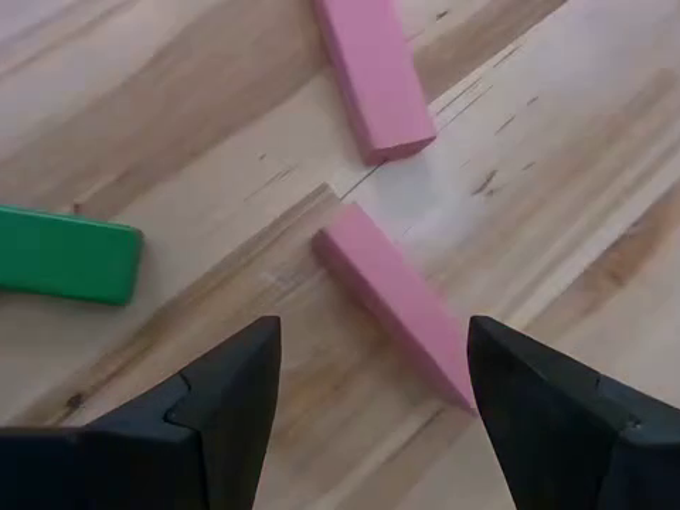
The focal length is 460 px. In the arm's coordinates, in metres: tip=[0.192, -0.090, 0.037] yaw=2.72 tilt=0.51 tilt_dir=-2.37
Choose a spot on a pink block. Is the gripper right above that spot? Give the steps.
Pink block: pixel (394, 301)
Spot straight below the gripper: (336, 331)
Error right in the image ≈ 0.017 m
Error up in the image ≈ 0.010 m
Image right, in the arm's axes = (cos(yaw), sin(yaw)) = (cos(2.72), sin(2.72)) = (-0.912, 0.409)
Image up, in the arm's axes = (-sin(yaw), cos(yaw)) = (-0.409, -0.912)
Move = error right * image right + error up * image up = 0.017 * (-0.912, 0.409) + 0.010 * (-0.409, -0.912) = (-0.020, -0.002) m
Target = tip + move = (0.192, -0.090) + (-0.020, -0.002) = (0.172, -0.092) m
Length of the move = sqrt((-0.020)^2 + (-0.002)^2) = 0.02010 m
Lined up (within 0.02 m)? 0.02010 >= 0.02, so no
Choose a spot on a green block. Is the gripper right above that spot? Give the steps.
Green block: pixel (9, 247)
Spot straight below the gripper: (336, 331)
Error right in the image ≈ -0.099 m
Error up in the image ≈ 0.025 m
Image right, in the arm's axes = (cos(yaw), sin(yaw)) = (cos(2.72), sin(2.72)) = (-0.912, 0.409)
Image up, in the arm's axes = (-sin(yaw), cos(yaw)) = (-0.409, -0.912)
Move = error right * image right + error up * image up = -0.099 * (-0.912, 0.409) + 0.025 * (-0.409, -0.912) = (0.080, -0.063) m
Target = tip + move = (0.192, -0.090) + (0.080, -0.063) = (0.272, -0.153) m
Length of the move = sqrt(0.080^2 + (-0.063)^2) = 0.102 m
Lined up (within 0.02 m)? 0.102 >= 0.02, so no
